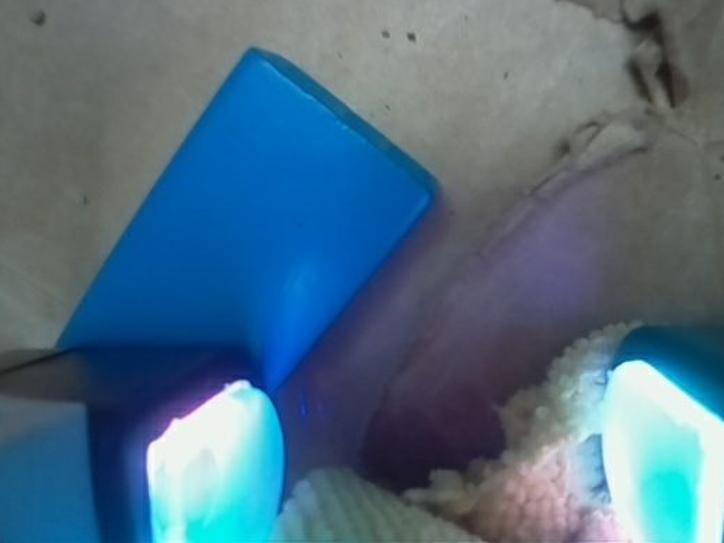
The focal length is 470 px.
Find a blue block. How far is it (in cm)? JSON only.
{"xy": [284, 199], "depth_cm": 5.9}
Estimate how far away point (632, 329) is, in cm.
7.0
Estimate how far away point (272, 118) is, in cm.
5.7
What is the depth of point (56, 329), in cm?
7.9
